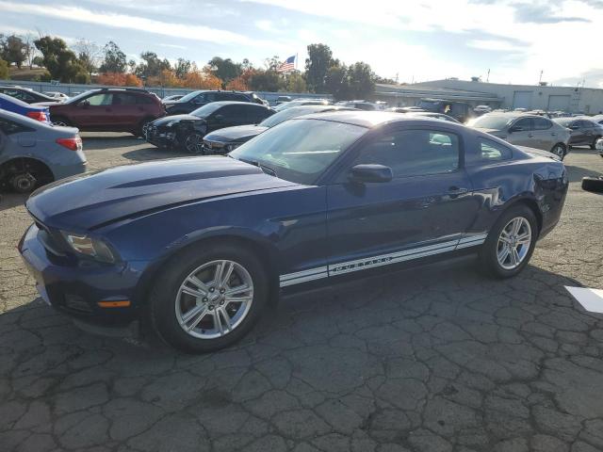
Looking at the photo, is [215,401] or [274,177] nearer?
[215,401]

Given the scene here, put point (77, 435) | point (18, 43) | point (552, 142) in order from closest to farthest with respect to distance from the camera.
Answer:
point (77, 435)
point (552, 142)
point (18, 43)

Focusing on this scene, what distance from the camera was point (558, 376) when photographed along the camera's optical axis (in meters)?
2.98

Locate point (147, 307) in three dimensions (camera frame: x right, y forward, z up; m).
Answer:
(-0.92, 2.77, -0.49)

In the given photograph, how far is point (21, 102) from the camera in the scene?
10.9 metres

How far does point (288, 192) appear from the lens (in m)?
3.19

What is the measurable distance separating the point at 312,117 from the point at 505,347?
99.8 inches

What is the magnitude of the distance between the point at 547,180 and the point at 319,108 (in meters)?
7.66

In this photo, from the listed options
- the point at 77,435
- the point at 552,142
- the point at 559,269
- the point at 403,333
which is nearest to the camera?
the point at 77,435

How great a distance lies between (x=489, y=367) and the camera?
3031 millimetres

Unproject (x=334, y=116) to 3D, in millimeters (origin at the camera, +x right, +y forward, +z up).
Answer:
(293, 4191, 991)

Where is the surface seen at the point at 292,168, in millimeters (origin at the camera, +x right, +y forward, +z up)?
(-69, 3600, 449)

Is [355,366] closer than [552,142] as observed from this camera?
Yes

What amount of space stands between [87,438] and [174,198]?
1.41 meters

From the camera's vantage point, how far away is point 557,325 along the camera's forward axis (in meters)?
3.65

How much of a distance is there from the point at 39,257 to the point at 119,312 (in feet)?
2.33

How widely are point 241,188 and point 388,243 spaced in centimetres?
123

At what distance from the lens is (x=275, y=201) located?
3107 millimetres

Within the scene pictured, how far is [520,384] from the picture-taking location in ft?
9.40

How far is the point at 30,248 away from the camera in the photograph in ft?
10.1

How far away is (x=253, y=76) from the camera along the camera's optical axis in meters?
71.4

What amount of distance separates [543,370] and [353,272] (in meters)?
1.40

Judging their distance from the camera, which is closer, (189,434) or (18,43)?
(189,434)
